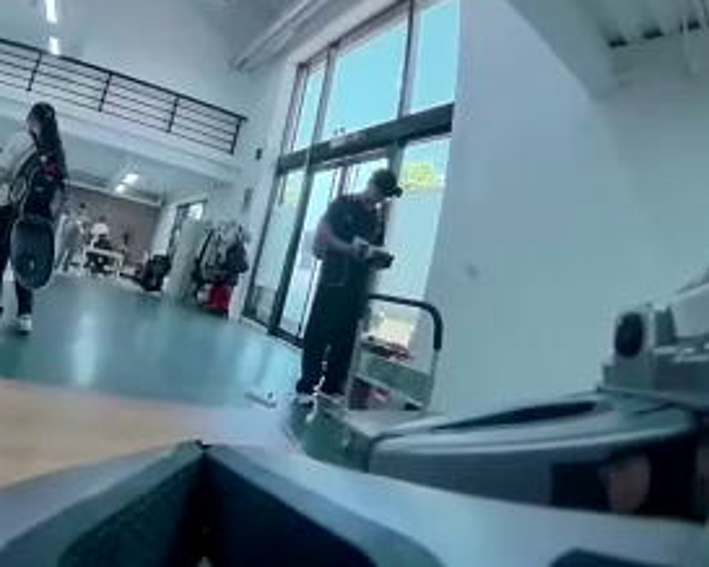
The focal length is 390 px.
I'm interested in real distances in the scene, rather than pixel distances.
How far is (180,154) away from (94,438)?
6.189m

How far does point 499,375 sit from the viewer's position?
9.453ft

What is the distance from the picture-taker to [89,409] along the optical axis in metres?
0.635

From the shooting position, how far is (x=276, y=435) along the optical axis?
895 mm

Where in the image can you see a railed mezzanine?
(48, 68)

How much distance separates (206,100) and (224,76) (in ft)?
1.863

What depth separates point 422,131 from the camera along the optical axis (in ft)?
13.411

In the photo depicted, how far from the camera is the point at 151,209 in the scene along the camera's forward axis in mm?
6448

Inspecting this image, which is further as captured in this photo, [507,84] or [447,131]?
[447,131]

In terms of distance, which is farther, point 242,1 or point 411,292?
point 242,1

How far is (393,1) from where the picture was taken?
4.605 m

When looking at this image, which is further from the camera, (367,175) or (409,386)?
(367,175)

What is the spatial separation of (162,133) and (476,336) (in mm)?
5431

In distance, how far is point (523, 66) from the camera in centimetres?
298.1

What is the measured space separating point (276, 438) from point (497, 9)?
3.837 m

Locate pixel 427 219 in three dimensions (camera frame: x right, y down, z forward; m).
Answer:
(0.724, -0.611, 4.008)

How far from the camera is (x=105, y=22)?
15.193 feet

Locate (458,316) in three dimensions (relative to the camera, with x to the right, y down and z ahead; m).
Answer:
(0.800, 0.249, 3.189)
